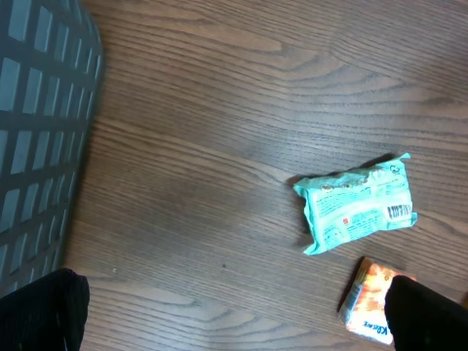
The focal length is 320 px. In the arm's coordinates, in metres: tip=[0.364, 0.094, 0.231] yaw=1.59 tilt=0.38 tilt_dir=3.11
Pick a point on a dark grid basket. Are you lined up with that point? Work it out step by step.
Dark grid basket: at (13, 52)
Going straight down, the gripper lands at: (230, 190)
Error right in the image ≈ -0.110 m
Error up in the image ≈ 0.089 m
Image right, in the arm's axes = (cos(yaw), sin(yaw)) = (cos(1.59), sin(1.59)) = (-0.019, 1.000)
Image up, in the arm's axes = (-sin(yaw), cos(yaw)) = (-1.000, -0.019)
Move = error right × image right + error up × image up = -0.110 × (-0.019, 1.000) + 0.089 × (-1.000, -0.019) = (-0.087, -0.112) m
Target = tip + move = (0.364, 0.094) + (-0.087, -0.112) = (0.277, -0.018) m
Distance to move = √((-0.087)² + (-0.112)²) = 0.142 m
Lined up (within 0.02 m)? 0.142 ≥ 0.02, so no
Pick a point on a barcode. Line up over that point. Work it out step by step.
Barcode: at (398, 211)
Going straight down, the gripper lands at: (230, 190)
Error right in the image ≈ 0.170 m
Error up in the image ≈ -0.016 m
Image right, in the arm's axes = (cos(yaw), sin(yaw)) = (cos(1.59), sin(1.59)) = (-0.019, 1.000)
Image up, in the arm's axes = (-sin(yaw), cos(yaw)) = (-1.000, -0.019)
Move = error right × image right + error up × image up = 0.170 × (-0.019, 1.000) + (-0.016) × (-1.000, -0.019) = (0.013, 0.170) m
Target = tip + move = (0.364, 0.094) + (0.013, 0.170) = (0.377, 0.264) m
Distance to move = √(0.013² + 0.170²) = 0.170 m
Already lined up (within 0.02 m)? 0.170 ≥ 0.02, so no
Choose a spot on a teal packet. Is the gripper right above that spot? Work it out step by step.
Teal packet: at (359, 201)
Going straight down, the gripper lands at: (230, 190)
Error right in the image ≈ 0.127 m
Error up in the image ≈ -0.006 m
Image right, in the arm's axes = (cos(yaw), sin(yaw)) = (cos(1.59), sin(1.59)) = (-0.019, 1.000)
Image up, in the arm's axes = (-sin(yaw), cos(yaw)) = (-1.000, -0.019)
Move = error right × image right + error up × image up = 0.127 × (-0.019, 1.000) + (-0.006) × (-1.000, -0.019) = (0.004, 0.127) m
Target = tip + move = (0.364, 0.094) + (0.004, 0.127) = (0.368, 0.221) m
Distance to move = √(0.004² + 0.127²) = 0.127 m
Lined up (within 0.02 m)? 0.127 ≥ 0.02, so no
